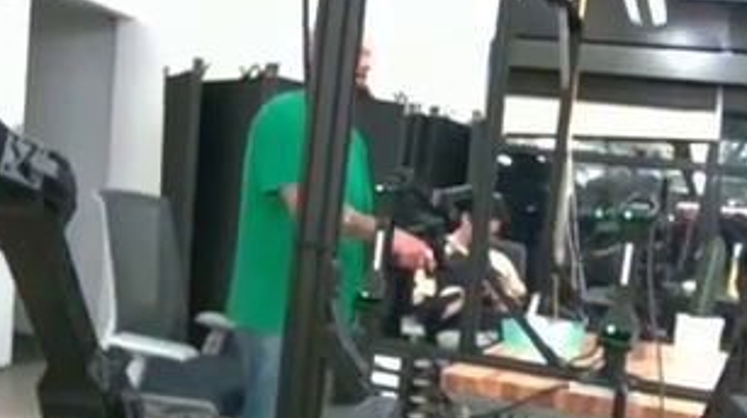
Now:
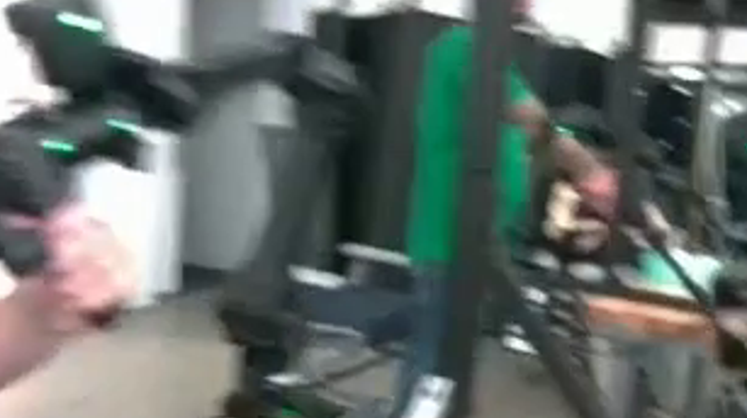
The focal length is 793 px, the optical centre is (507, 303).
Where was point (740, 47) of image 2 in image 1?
[591, 119]
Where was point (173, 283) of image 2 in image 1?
[4, 356]
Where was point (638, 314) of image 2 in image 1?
[494, 380]
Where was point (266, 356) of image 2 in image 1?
out of view
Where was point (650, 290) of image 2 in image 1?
[505, 356]
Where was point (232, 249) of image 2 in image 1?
hidden
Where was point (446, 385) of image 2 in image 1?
out of view
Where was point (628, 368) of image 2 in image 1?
out of view
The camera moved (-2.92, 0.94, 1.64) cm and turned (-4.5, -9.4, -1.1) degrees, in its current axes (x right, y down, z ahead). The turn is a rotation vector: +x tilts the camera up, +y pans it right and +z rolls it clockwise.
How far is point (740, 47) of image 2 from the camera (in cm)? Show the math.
In image 1: (591, 119)
Lens distortion: small
Corrected for the turn = (591, 119) rotated by (4.5, 9.4, 1.1) degrees = (734, 48)
Disparity in x = 734 − 740 = -6 px, too small to triangulate
Depth by eye ≈ 492.4 cm
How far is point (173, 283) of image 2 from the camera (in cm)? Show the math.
In image 1: (4, 356)
Lens distortion: small
Corrected for the turn = (4, 356) rotated by (4.5, 9.4, 1.1) degrees = (171, 284)
Disparity in x = 171 − 173 = -2 px, too small to triangulate
Depth by eye ≈ 485.3 cm
